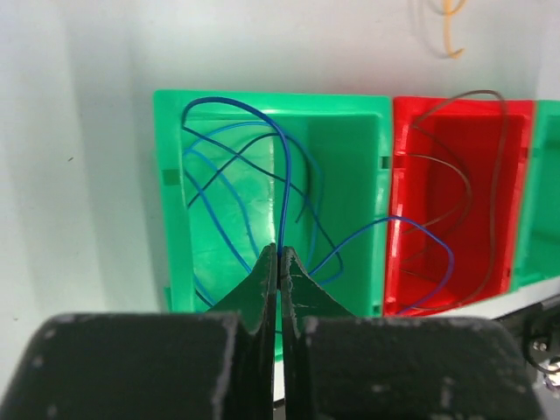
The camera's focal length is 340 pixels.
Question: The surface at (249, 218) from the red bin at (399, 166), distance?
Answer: 0.108 m.

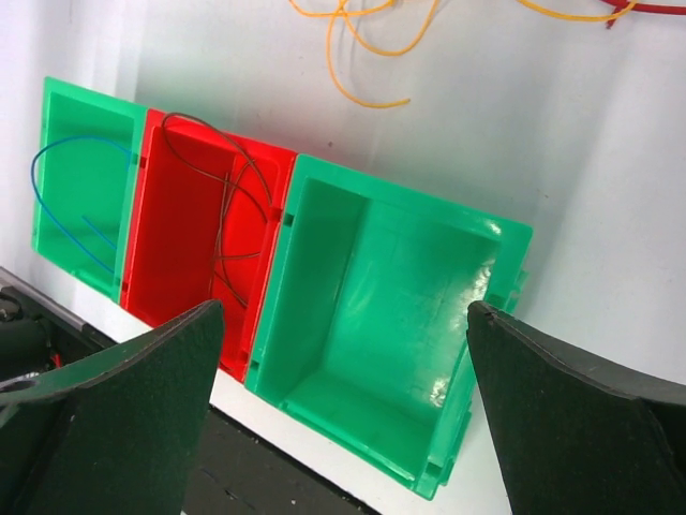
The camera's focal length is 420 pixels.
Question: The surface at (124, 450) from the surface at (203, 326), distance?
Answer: 0.047 m.

